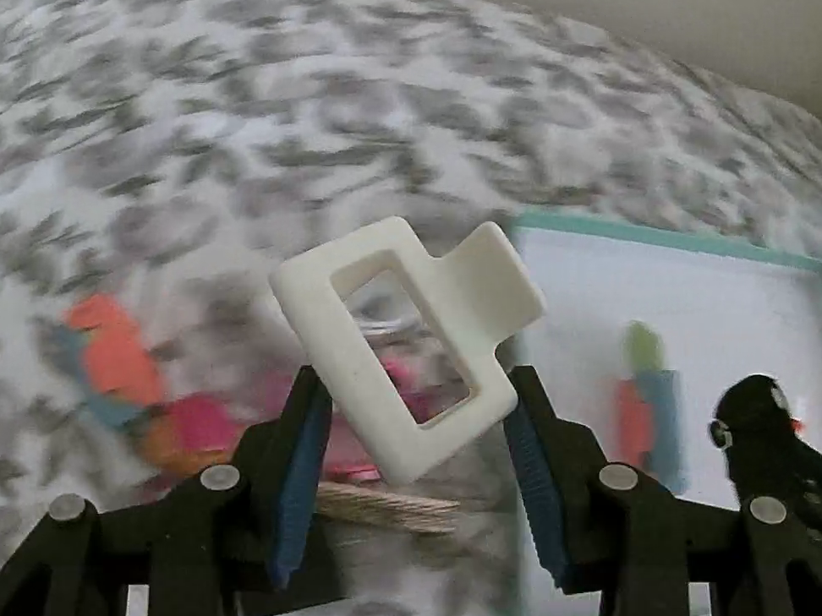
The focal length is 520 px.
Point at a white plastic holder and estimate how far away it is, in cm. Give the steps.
Position in the image: (478, 294)
Edges: (364, 227), (488, 429)
Apparent size = sqrt((488 - 364)**2 + (429 - 227)**2) = 237 px
Actual size ~ 4.9 cm
Depth = focal length * actual size / apparent size = 520 * 4.9 / 237 = 10.8 cm
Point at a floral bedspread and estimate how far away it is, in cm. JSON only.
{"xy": [31, 138], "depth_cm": 30.2}
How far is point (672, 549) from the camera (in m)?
0.058
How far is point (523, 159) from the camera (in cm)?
35.7
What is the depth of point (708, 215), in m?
0.363
